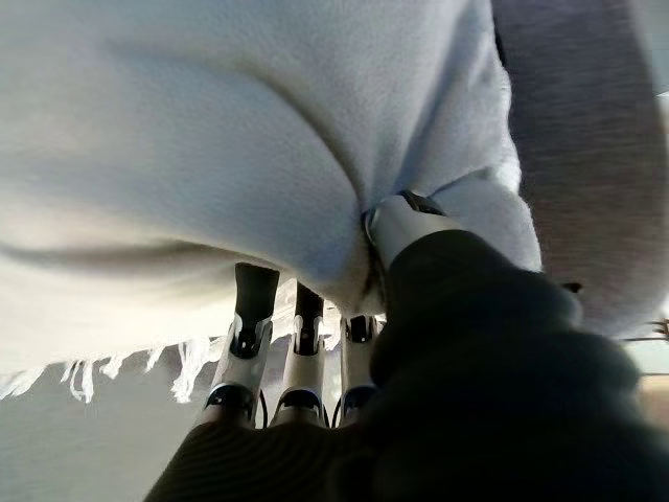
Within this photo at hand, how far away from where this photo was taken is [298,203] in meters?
0.082

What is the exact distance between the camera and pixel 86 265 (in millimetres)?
86

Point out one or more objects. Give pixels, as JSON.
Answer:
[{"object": "fringe", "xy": [112, 368]}]

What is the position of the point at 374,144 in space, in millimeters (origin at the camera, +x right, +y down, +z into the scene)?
(12, -32, 92)

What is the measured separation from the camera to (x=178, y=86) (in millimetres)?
70

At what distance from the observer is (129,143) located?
70 millimetres

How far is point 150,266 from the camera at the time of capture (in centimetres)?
9.2

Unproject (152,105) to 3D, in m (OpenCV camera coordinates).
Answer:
(-0.039, -0.032, 0.069)

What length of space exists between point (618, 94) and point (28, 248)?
0.841 m

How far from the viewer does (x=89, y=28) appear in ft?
0.206

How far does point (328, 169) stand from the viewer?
3.31 inches

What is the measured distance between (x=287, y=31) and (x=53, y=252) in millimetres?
80

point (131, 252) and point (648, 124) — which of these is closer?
point (131, 252)

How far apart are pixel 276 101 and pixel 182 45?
2.2 centimetres

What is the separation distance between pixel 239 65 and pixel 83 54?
1.20 inches

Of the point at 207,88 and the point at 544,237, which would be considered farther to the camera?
the point at 544,237

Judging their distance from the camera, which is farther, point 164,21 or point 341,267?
point 341,267

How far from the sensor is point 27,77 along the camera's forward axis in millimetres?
64
